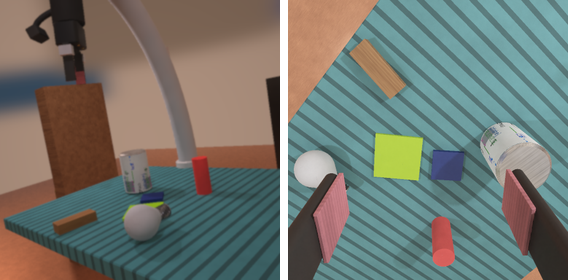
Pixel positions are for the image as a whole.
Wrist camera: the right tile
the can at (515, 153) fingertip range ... 0.228 m
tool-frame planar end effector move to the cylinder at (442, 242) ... right by 0.025 m and down by 0.241 m
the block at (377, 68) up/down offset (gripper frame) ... up by 0.025 m
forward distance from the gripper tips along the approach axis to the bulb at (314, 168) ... 0.240 m
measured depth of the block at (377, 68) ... 0.368 m
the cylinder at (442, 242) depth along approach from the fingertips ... 0.216 m
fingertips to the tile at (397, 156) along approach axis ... 0.288 m
